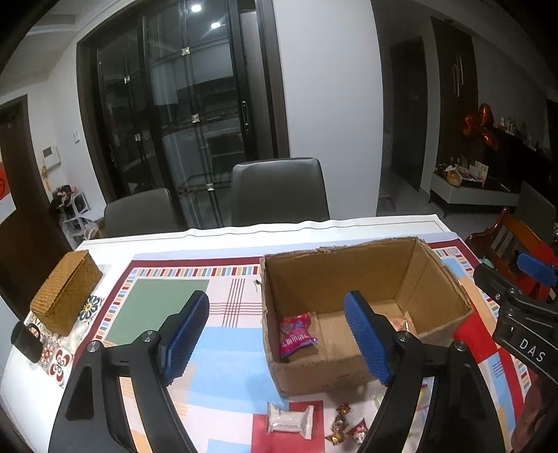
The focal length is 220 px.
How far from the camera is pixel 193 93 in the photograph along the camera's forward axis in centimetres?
106.4

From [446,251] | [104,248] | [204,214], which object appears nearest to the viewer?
[446,251]

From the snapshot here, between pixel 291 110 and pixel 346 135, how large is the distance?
35.0 cm

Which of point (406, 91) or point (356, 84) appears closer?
point (356, 84)

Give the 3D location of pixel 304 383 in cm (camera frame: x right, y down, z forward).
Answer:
(2.9, 15.4, 18.6)

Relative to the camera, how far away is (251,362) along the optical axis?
0.290m

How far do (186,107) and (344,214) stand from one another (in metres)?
1.284

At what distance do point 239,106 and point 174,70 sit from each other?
0.540 metres

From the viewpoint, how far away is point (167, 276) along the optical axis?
47.1 cm

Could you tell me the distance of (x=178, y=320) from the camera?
3.23 inches

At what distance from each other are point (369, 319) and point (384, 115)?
11.679ft

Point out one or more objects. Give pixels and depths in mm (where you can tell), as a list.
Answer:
- open cardboard box [432,279]: 233 mm
- dark mug [26,342]
- pink snack packet [295,334]: 281 mm
- woven lidded basket [66,291]
- white packet [288,422]

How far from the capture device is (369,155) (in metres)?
1.172

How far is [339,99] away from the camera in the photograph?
38.80 inches

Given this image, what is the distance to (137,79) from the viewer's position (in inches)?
38.20

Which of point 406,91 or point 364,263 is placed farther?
point 406,91

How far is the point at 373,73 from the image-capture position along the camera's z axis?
2.840 feet

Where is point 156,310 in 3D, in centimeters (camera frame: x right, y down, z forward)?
(-25.4, 15.6, 38.5)
